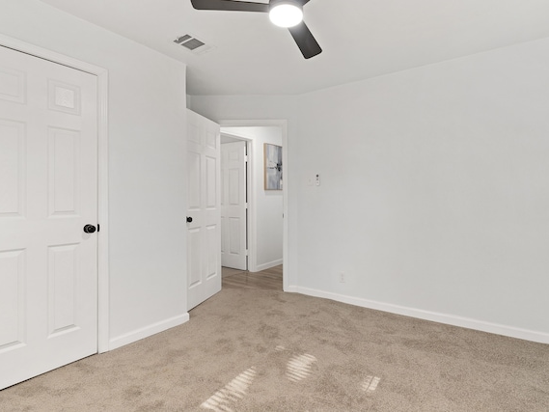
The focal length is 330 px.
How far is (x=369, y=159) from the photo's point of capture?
3.30 m

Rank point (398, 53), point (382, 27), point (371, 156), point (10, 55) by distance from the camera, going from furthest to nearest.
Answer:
point (371, 156)
point (398, 53)
point (382, 27)
point (10, 55)

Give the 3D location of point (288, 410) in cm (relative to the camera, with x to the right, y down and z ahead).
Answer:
(7, 105, 168)

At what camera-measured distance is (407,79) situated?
3.05 meters

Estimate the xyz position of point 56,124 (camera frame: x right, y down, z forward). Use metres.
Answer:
(-1.40, -0.52, 2.15)

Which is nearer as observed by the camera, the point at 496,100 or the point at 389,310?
the point at 496,100

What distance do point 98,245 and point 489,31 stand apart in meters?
3.20

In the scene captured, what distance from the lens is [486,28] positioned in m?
2.28

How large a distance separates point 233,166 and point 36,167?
3.19 metres

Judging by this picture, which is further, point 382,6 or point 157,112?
point 157,112

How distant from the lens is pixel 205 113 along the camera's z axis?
12.9 feet

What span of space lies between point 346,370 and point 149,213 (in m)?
1.88

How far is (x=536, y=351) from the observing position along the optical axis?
2292 millimetres

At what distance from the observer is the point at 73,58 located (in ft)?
7.29

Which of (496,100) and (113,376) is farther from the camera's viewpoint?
(496,100)

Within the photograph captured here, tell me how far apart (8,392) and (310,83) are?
3.38 metres

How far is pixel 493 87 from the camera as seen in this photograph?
262cm

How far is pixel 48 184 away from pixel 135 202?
59 centimetres

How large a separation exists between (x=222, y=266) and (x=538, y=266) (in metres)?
4.14

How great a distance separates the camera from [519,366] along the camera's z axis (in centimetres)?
210

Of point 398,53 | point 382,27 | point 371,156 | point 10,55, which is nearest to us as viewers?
point 10,55

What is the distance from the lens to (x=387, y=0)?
1.98 m

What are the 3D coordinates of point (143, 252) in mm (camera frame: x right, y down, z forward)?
(-1048, 372, 2647)
